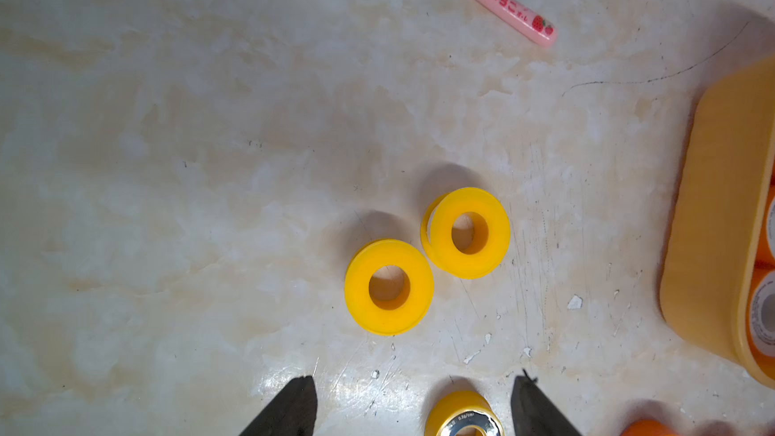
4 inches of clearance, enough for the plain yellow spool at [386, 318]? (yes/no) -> Yes.
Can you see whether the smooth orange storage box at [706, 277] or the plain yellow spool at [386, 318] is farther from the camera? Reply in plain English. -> Measured from the camera, the farther of the smooth orange storage box at [706, 277] and the plain yellow spool at [386, 318] is the smooth orange storage box.
